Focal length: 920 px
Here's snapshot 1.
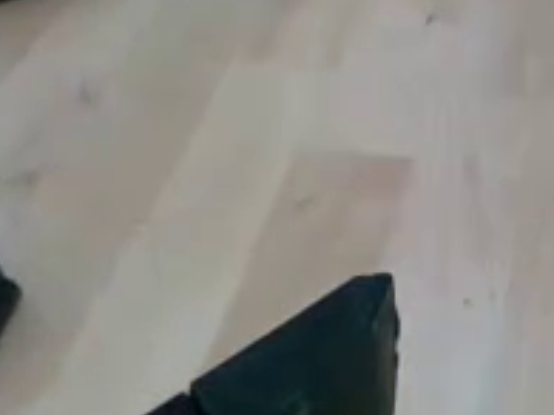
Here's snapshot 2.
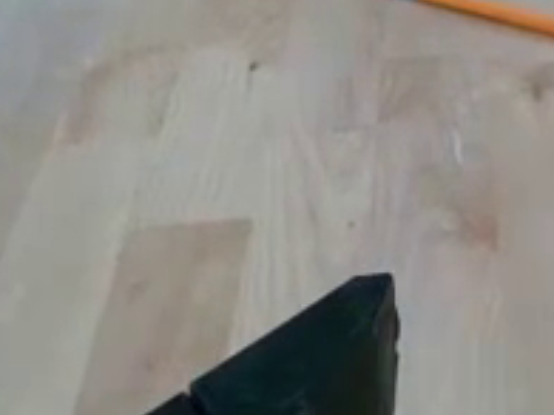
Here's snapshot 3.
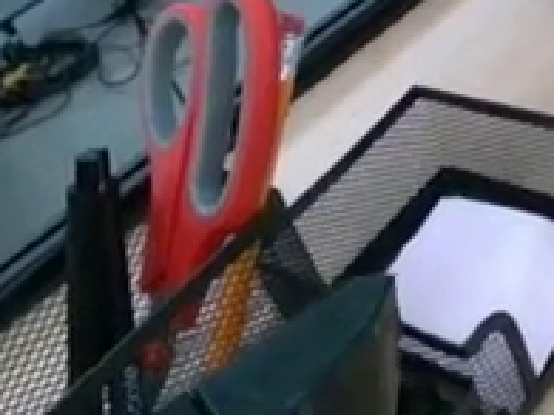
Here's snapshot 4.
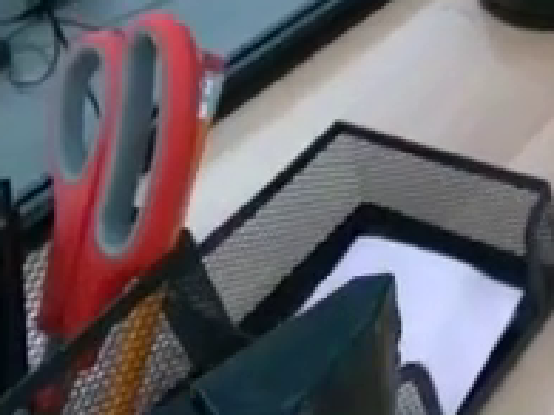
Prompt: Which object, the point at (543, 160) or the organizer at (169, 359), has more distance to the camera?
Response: point at (543, 160)

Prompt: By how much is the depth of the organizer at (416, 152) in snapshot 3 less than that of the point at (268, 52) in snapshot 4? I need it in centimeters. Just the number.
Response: 13.1

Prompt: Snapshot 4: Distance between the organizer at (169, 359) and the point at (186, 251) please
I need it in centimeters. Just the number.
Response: 3.7

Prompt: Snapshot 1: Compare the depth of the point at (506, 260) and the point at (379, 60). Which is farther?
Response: point at (379, 60)

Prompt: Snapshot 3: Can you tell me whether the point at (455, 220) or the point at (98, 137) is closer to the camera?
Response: point at (455, 220)

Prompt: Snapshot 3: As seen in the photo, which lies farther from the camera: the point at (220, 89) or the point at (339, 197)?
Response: point at (339, 197)

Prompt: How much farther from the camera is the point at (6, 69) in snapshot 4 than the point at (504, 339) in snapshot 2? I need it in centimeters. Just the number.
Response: 243.1

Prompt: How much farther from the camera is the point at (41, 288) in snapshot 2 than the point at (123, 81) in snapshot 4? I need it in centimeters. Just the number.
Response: 9.6

